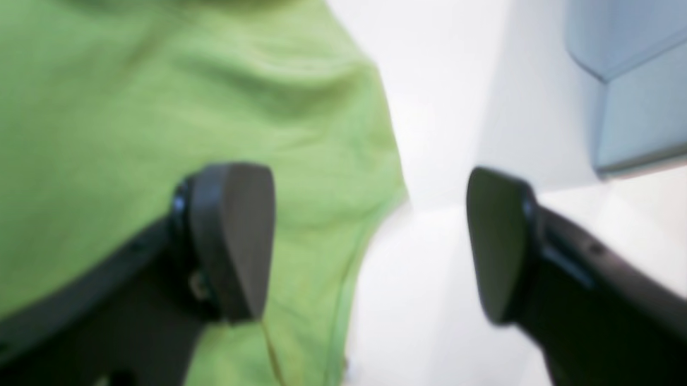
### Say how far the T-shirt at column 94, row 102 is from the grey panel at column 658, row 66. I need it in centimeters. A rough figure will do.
41 cm.

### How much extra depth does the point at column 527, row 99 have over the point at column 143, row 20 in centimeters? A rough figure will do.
9 cm.

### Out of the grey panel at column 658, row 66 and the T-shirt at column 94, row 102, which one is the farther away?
The grey panel.

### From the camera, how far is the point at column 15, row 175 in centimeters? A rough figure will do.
19 cm.

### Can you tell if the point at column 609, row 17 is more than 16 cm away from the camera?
Yes.

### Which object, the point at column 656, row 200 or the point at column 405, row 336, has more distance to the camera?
The point at column 656, row 200.

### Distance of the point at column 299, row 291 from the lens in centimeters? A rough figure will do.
23 cm.

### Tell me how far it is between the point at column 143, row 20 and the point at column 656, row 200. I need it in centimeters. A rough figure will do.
45 cm.

